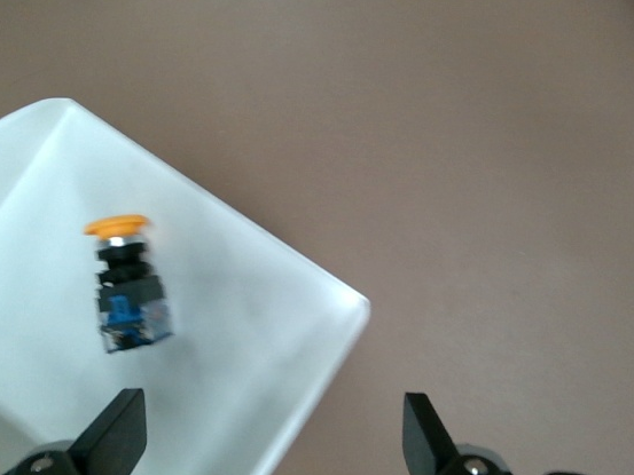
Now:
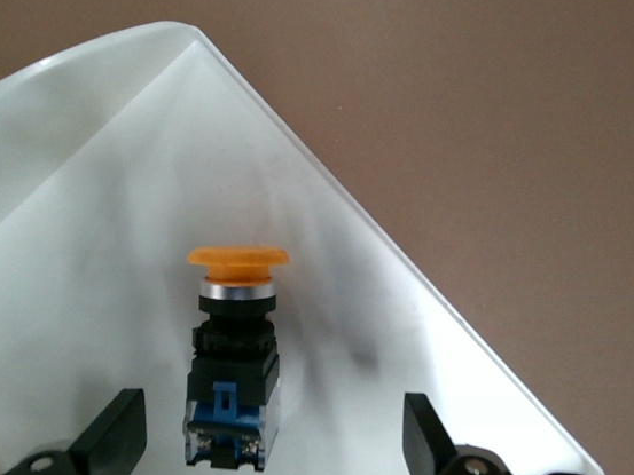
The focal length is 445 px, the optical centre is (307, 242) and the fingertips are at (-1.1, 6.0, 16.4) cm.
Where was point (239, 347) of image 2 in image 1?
[124, 275]
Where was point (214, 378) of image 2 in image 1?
[111, 296]
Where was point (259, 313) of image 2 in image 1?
[133, 253]
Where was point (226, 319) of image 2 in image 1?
[114, 261]
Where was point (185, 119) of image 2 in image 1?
[75, 157]
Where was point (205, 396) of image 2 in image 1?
[109, 308]
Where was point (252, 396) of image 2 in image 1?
[137, 300]
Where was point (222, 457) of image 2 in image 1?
[128, 343]
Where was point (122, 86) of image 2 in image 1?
[28, 145]
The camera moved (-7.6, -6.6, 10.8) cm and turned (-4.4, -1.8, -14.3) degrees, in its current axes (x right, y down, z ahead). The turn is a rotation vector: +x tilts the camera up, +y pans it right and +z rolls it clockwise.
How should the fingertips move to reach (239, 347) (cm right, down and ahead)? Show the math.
Match in image 1: (124, 275)
Lens distortion: small
Without the rotation = (124, 275) rotated by (4.4, 1.8, 14.3) degrees = (142, 197)
Parallax in y = 197 - 347 = -150 px
Pixels from centre = 197 - 242 = -45 px
Depth = (focal length · move down - pixels from centre · move ahead) / parallax = (445 · (-6.6) - (-45) · 10.8) / (-150) = (-2937 - (-486)) / (-150) = -2451 / (-150) = 16.3 cm
Right of the camera = (x - centre x) · depth / focal length = (239 - 307) · 16.3 / 445 = -2.5 cm
Down from the camera = (y - centre y) · depth / focal length = (347 - 242) · 16.3 / 445 = 3.8 cm
Offset = (right, down, depth) - fingertips = (-2.5, 3.8, 16.3) - (-1.1, 6.0, 16.4) = (-1.4, -2.2, -0.1) cm
If I closed now, would that point be between the fingertips? no
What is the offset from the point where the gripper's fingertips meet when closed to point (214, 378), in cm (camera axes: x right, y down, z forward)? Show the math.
Match in image 1: (111, 296)
Lens distortion: small
Without the rotation = (111, 296) rotated by (4.4, 1.8, 14.3) degrees = (125, 214)
Parallax in y = 214 - 378 = -164 px
Pixels from centre = 214 - 242 = -28 px
Depth = (focal length · move down - pixels from centre · move ahead) / parallax = (445 · (-6.6) - (-28) · 10.8) / (-164) = (-2937 - (-302.4)) / (-164) = -2634.6 / (-164) = 16.1 cm
Right of the camera = (x - centre x) · depth / focal length = (214 - 307) · 16.1 / 445 = -3.4 cm
Down from the camera = (y - centre y) · depth / focal length = (378 - 242) · 16.1 / 445 = 4.9 cm
Offset = (right, down, depth) - fingertips = (-3.4, 4.9, 16.1) - (-1.1, 6.0, 16.4) = (-2.3, -1.1, -0.3) cm
If I closed now, would that point be between the fingertips? maybe
